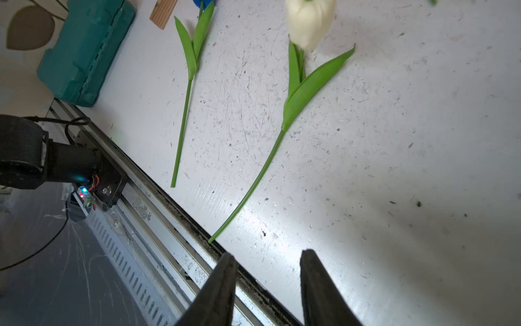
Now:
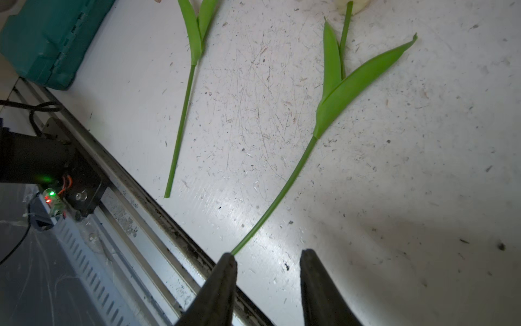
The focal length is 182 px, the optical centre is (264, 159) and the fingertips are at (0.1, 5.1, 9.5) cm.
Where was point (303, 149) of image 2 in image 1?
[274, 140]
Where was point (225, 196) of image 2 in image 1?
[217, 182]
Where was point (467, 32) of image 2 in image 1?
[396, 39]
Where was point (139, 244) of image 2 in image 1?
[153, 226]
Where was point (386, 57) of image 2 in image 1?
[333, 62]
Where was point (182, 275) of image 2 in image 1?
[186, 247]
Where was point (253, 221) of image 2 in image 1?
[238, 200]
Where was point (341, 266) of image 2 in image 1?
[304, 229]
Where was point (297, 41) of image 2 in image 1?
[270, 54]
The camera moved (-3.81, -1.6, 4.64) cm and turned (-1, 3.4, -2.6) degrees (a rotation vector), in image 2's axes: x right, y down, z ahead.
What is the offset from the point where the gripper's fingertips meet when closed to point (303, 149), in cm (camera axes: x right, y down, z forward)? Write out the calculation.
Same point in image 1: (274, 140)
Lens distortion: small
With the camera's turn undone = (274, 140) rotated by (1, -3.4, 2.6) degrees = (264, 137)
Parallax in x = 264 − 303 = -39 px
Pixels from centre = 264 − 264 = 0 px
Depth = (focal length × move right − pixels from centre × move ahead) / parallax = (182 × (-3.81) − 0 × 4.64) / (-39) = (-693.42 − 0) / (-39) = -693.42 / (-39) = 17.8 cm
Right of the camera = (x − centre x) × depth / focal length = (303 − 264) × 17.8 / 182 = 3.8 cm
Down from the camera = (y − centre y) × depth / focal length = (149 − 159) × 17.8 / 182 = -1.0 cm
From the fingertips = (right, down, depth) − fingertips = (3.8, -1.0, 17.8) − (0.1, 5.1, 9.5) = (3.7, -6.1, 8.3) cm
Between the fingers? no
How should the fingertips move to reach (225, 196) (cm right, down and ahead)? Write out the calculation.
Same point in image 1: (217, 182)
Lens distortion: small
With the camera's turn undone = (217, 182) rotated by (1, -3.4, 2.6) degrees = (204, 177)
Parallax in x = 204 − 225 = -21 px
Pixels from centre = 204 − 264 = -60 px
Depth = (focal length × move right − pixels from centre × move ahead) / parallax = (182 × (-3.81) − (-60) × 4.64) / (-21) = (-693.42 − (-278.4)) / (-21) = -415.02 / (-21) = 19.8 cm
Right of the camera ≈ -4.3 cm
Down from the camera ≈ 3.7 cm
From the fingertips = (right, down, depth) − fingertips = (-4.3, 3.7, 19.8) − (0.1, 5.1, 9.5) = (-4.4, -1.4, 10.3) cm
Between the fingers? no
